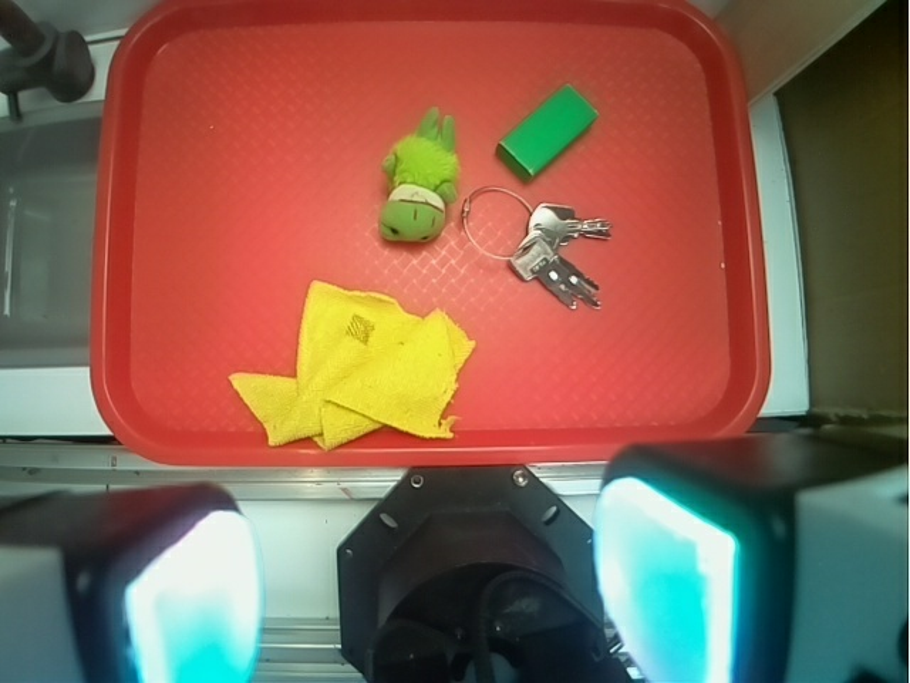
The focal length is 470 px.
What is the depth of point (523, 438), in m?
0.281
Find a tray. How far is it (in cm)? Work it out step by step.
Pixel: (199, 215)
Edges: (95, 233), (759, 233)
Size in pixels = 759 - 95 = 664 px
True size ≈ 41.2 cm
Depth = focal length * true size / size in pixels = 470 * 41.2 / 664 = 29.2 cm
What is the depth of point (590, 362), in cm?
29.1
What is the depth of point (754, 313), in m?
0.282
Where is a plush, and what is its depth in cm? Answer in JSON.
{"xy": [418, 194], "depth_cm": 26.3}
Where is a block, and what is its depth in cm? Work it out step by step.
Pixel: (546, 131)
Edges: (510, 166), (585, 98)
Size in pixels = sqrt((585 - 510)^2 + (166 - 98)^2) = 101 px
True size ≈ 6.6 cm
Depth = focal length * true size / size in pixels = 470 * 6.6 / 101 = 30.7 cm
